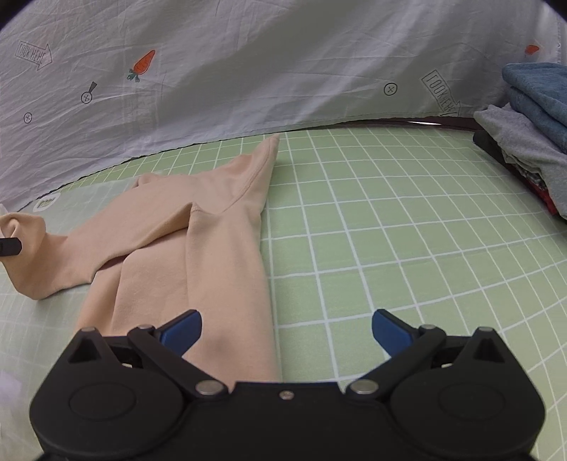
Input: Work out how far the surface at (128, 320) is from the camera's viewpoint. Reply in plain English.
Output: Somewhere near 17.9 cm.
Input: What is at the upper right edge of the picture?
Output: It is a stack of folded clothes, with blue denim-like fabric on top and grey fabric beneath.
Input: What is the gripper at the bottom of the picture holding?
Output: Nothing, its jaws are open.
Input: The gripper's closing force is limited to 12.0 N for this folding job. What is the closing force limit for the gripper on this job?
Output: The closing force limit is 12.0 N.
Input: Which would the camera see as farther away: the surface at (146, 176) or the green grid mat at (389, 231)? Reply in plain English.
Output: The surface at (146, 176) is more distant.
Input: In this picture, how far from the camera is the surface at (227, 290)? Reply in plain English.
Output: Somewhere near 18.5 cm.
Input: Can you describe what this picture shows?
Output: A tan garment lies partly folded on a pale green surface with a white grid, with a stack of folded clothes at the right, a white sheet with small printed drawings behind, and a black gripper with blue pads in front.
